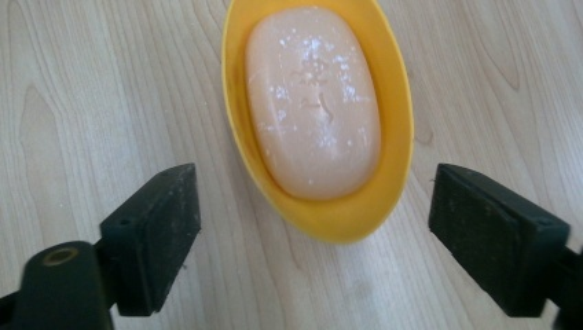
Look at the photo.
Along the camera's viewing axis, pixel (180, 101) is 181 mm out.
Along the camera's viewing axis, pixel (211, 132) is 179 mm out.
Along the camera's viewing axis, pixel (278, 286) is 170 mm out.
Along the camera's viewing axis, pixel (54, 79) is 182 mm out.
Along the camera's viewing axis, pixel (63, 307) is 50 mm out.
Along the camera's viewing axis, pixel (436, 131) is 179 mm out.
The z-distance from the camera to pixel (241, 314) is 168 mm.
